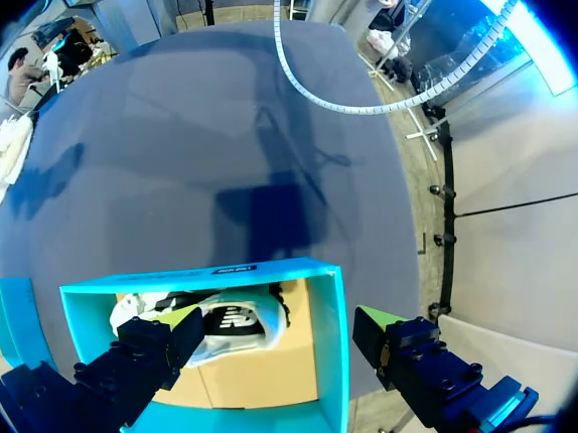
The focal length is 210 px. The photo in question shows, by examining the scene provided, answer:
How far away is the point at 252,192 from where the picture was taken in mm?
343

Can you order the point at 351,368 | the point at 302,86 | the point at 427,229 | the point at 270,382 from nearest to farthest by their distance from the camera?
the point at 270,382 < the point at 351,368 < the point at 302,86 < the point at 427,229

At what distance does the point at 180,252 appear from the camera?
31.4 centimetres

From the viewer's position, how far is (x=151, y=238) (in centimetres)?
30.9

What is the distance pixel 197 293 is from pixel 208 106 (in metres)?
0.337

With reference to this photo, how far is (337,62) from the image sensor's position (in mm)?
414

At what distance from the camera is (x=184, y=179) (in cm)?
33.0

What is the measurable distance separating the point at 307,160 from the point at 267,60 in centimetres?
26.9

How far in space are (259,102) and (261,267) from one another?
30.8 cm

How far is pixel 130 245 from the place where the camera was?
0.986 feet

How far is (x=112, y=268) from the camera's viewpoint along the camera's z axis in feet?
0.944

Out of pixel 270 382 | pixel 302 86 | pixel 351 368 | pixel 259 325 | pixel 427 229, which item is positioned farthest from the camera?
pixel 427 229

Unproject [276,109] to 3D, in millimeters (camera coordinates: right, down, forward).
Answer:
(-22, -206, 371)

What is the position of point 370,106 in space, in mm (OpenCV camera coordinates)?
(182, -247, 405)

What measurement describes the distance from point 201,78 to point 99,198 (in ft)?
1.088

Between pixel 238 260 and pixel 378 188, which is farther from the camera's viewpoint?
pixel 378 188

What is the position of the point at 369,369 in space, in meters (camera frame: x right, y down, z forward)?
(0.166, 0.302, 0.325)

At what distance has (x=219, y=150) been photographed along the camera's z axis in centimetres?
34.6

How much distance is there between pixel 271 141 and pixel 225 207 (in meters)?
0.142

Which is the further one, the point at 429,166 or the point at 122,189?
the point at 429,166

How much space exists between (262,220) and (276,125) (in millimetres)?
176

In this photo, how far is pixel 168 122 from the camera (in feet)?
1.114

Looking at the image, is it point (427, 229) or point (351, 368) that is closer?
point (351, 368)
